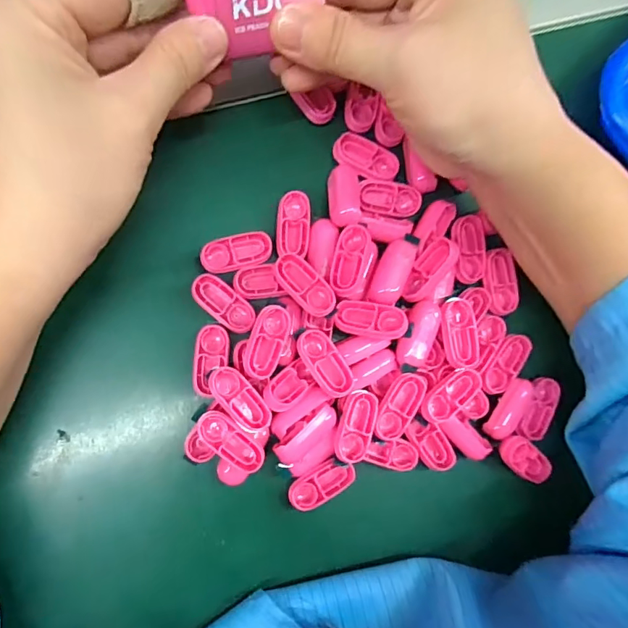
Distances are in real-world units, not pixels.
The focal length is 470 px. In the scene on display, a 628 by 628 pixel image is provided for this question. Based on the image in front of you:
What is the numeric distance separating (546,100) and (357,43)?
0.241 feet

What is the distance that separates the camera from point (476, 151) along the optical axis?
201 mm

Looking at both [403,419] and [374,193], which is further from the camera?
[374,193]

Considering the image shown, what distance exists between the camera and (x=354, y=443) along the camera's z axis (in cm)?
22.1

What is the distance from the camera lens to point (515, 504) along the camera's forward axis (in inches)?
9.91

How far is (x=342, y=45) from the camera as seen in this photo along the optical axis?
190 millimetres

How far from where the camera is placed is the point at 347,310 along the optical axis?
0.767 feet

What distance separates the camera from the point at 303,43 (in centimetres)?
19.3

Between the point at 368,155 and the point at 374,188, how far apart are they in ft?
0.056

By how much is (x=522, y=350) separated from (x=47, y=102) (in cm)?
23.5

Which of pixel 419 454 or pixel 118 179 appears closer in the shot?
pixel 118 179

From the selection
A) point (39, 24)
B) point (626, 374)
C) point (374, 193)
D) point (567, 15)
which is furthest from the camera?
point (567, 15)

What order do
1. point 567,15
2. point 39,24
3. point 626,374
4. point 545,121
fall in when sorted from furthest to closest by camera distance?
1. point 567,15
2. point 626,374
3. point 545,121
4. point 39,24

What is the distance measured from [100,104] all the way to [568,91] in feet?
1.001

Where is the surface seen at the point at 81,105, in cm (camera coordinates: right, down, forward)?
(-7.3, -6.4, 15.0)

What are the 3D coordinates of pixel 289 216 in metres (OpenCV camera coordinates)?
(-0.013, -0.046, 0.238)

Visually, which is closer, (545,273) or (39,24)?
(39,24)

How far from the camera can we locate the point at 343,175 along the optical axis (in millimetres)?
242

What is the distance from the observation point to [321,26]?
0.190 m

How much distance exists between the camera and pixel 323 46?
0.193m

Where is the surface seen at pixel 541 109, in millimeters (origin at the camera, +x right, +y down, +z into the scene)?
(82, -74, 194)

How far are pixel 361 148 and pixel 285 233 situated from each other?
5.8 centimetres
